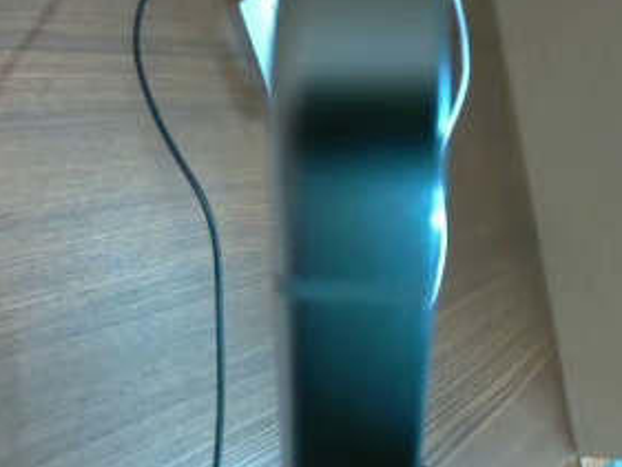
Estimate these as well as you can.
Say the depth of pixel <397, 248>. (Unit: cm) Somewhere near 5.2 cm.
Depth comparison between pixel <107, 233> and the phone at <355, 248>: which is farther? Looks like pixel <107, 233>.
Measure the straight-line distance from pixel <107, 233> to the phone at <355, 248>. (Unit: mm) roughly 433 mm
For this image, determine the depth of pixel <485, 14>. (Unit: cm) 90.4 cm or so.
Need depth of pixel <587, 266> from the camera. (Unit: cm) Somewhere near 90.8 cm.
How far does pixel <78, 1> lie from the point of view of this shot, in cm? Around 47.2 cm.
